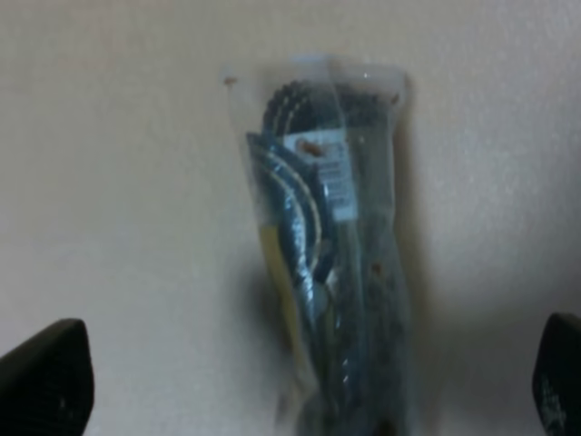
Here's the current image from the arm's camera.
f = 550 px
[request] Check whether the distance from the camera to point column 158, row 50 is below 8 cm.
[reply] No
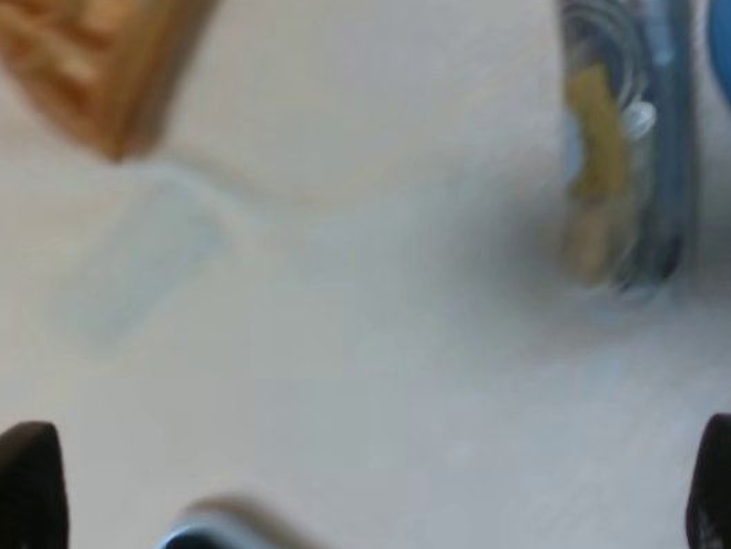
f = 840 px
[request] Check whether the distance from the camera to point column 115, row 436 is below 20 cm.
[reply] No
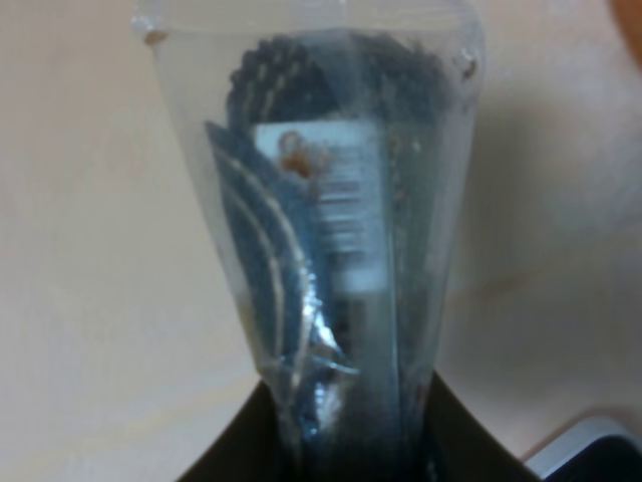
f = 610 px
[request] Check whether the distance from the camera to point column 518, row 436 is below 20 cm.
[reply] No
